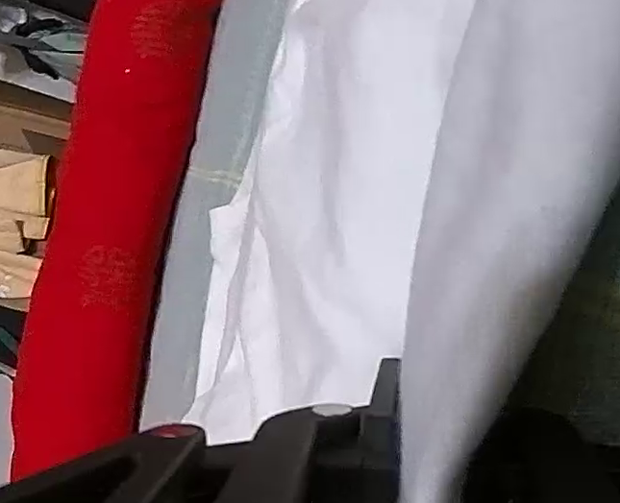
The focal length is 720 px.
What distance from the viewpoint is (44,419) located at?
582 millimetres

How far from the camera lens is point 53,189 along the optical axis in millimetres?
1736

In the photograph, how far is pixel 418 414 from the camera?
102 mm

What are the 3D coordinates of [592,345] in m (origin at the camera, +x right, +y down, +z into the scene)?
(0.047, 0.016, 0.112)

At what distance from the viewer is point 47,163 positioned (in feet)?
5.563

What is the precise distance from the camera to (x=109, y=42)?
0.581m

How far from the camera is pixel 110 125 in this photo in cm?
57.4

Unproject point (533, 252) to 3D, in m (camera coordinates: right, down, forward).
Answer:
(0.031, 0.000, 0.097)

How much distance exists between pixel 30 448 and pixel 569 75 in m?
0.612

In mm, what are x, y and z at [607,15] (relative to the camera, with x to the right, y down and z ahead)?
(43, -35, 95)

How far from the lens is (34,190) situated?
1676mm

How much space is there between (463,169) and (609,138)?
2.3 cm

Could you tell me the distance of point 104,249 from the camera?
0.572m

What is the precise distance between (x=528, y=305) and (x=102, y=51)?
0.561 meters

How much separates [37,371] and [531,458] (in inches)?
22.91

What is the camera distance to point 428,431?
0.100 metres
